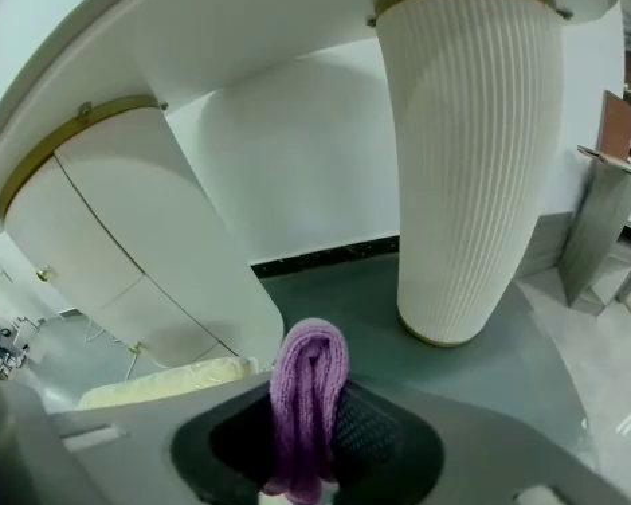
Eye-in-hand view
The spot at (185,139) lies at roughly 545 mm from the camera.
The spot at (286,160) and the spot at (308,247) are 346 mm apart.
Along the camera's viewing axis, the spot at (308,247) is 818 mm out.
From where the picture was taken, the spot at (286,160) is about 609 mm away.
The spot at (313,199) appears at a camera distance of 690 mm.
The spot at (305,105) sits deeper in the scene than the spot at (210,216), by 108 mm.
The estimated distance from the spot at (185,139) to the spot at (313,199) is 469 mm.
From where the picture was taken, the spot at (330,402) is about 79 mm away.
